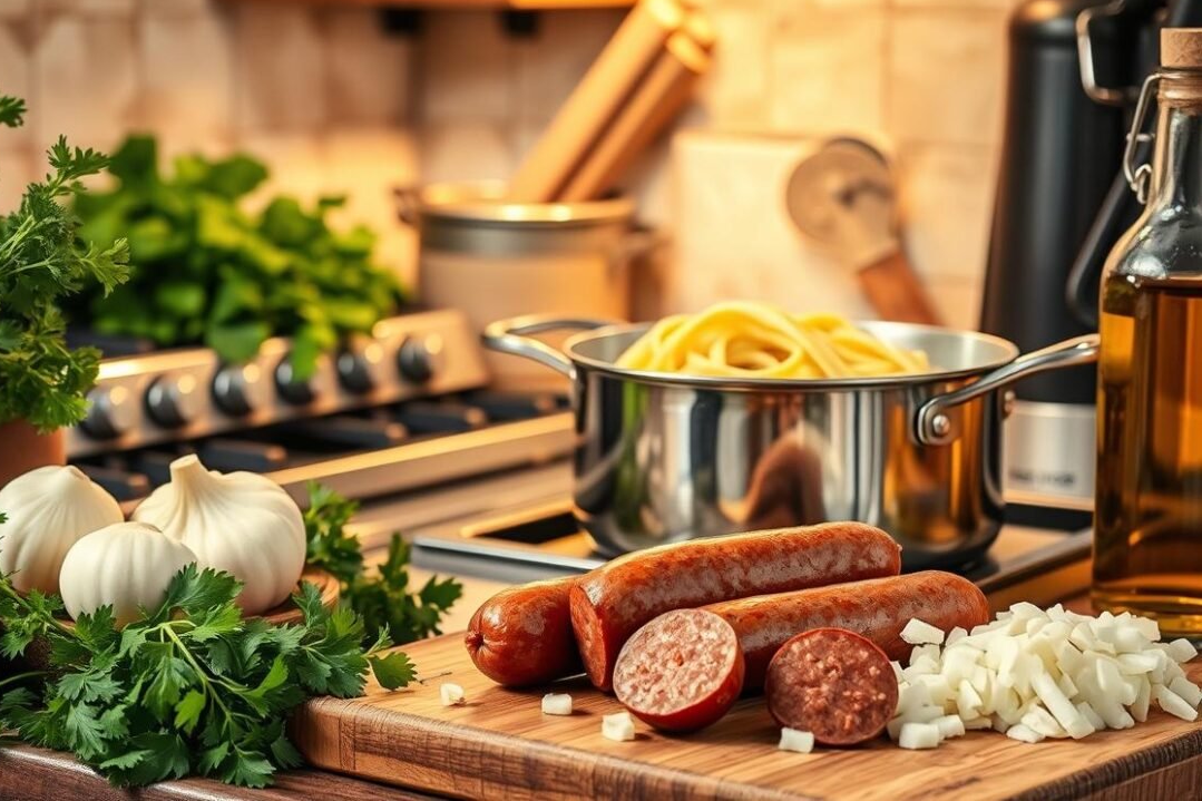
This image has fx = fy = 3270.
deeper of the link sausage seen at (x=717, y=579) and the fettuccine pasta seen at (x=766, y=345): the fettuccine pasta
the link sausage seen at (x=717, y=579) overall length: 0.14 meters
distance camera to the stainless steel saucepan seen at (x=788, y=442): 1.59 meters
